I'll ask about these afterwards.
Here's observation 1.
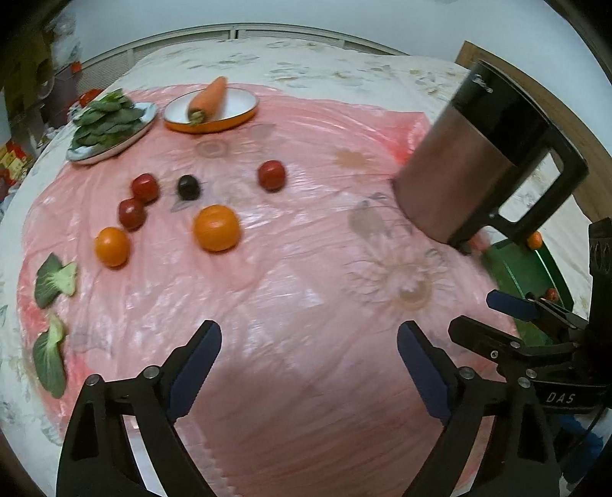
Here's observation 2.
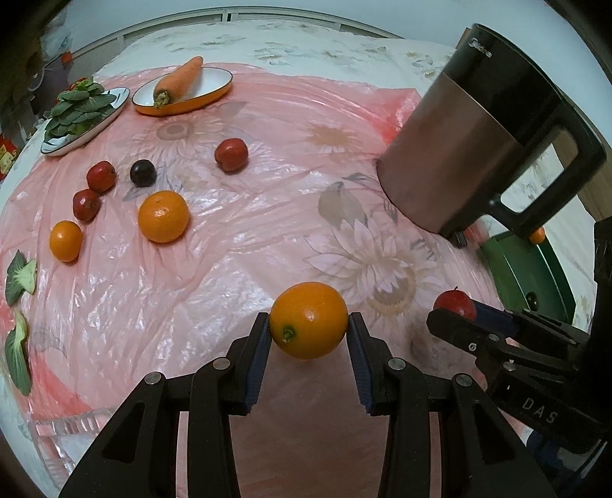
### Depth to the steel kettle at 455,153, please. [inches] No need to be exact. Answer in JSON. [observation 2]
{"estimate_in": 7}

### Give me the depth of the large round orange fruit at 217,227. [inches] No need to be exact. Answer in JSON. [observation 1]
{"estimate_in": 7}

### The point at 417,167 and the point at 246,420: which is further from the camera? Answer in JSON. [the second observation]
{"estimate": "point at 417,167"}

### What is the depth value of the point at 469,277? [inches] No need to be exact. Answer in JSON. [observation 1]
{"estimate_in": 10}

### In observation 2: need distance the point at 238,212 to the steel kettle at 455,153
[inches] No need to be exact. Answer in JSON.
{"estimate_in": 8}

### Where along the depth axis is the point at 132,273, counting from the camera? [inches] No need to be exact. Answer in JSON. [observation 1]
{"estimate_in": 7}

